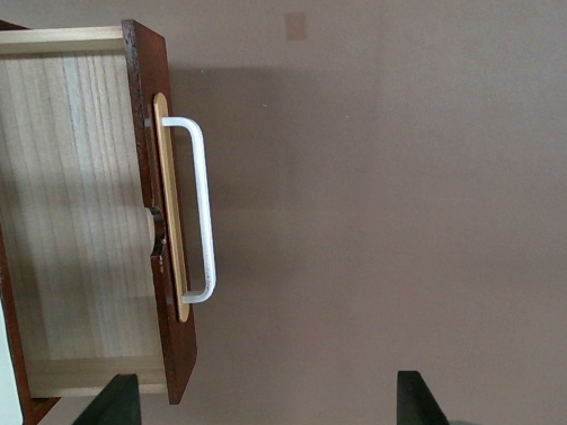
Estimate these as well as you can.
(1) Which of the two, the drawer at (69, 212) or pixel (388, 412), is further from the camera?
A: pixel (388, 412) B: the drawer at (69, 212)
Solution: A
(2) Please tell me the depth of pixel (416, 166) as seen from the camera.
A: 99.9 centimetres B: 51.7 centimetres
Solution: B
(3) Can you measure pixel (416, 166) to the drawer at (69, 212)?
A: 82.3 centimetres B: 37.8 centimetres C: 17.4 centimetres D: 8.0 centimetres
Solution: B
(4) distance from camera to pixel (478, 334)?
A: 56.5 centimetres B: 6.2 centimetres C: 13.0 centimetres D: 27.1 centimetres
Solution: A
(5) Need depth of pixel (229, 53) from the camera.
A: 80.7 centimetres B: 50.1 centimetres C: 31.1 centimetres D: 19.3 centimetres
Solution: B
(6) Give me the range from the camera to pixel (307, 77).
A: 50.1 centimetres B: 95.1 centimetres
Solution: A
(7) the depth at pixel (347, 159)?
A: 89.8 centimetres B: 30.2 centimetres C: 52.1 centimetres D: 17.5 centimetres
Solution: C
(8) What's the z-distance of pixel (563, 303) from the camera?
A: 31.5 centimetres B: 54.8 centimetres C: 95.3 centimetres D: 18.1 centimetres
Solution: B
